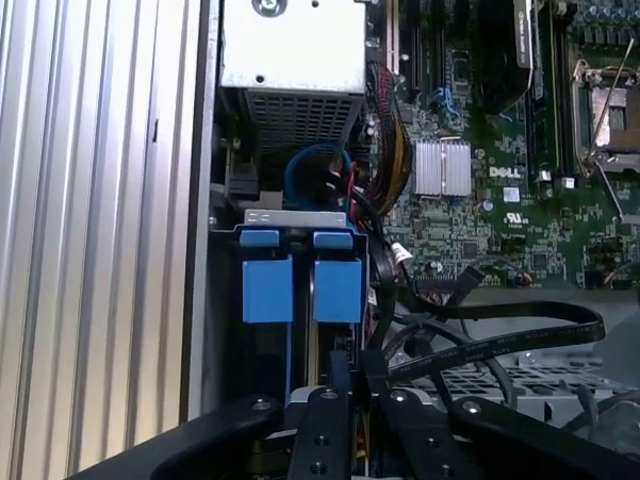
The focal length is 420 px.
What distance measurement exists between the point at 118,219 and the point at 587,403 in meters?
0.335

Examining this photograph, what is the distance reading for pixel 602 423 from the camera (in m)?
0.213

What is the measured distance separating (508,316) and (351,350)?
7.72 inches

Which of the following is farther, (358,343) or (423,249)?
(423,249)

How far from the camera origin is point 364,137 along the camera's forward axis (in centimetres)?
32.5

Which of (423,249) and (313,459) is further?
(423,249)

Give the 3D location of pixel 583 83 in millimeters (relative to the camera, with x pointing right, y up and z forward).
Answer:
(221, 131, 348)

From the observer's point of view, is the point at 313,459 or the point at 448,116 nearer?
the point at 313,459

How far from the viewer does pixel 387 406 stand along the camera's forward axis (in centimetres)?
11.4

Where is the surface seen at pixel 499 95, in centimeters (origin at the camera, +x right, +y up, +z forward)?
(12.5, 10.0, 28.9)

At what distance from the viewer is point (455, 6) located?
1.130ft

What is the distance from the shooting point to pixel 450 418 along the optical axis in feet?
0.340

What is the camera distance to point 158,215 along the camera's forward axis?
33.4cm

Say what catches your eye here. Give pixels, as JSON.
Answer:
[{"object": "flat black disk wire", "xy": [534, 341]}]

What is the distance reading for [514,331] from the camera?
1.116 ft

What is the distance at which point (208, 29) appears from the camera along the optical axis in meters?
0.173

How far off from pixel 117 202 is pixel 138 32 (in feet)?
0.476

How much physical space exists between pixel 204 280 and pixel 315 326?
52 millimetres
